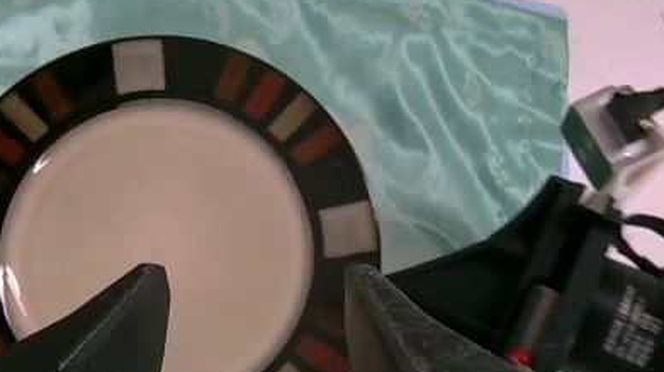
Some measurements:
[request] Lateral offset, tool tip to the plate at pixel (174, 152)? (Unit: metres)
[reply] 0.058 m left
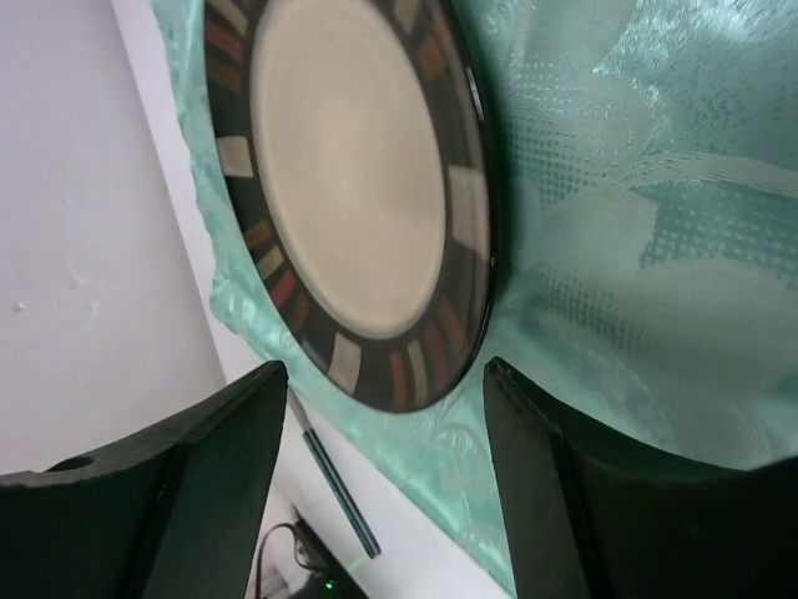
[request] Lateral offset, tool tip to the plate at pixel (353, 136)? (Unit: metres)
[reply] 0.015 m left
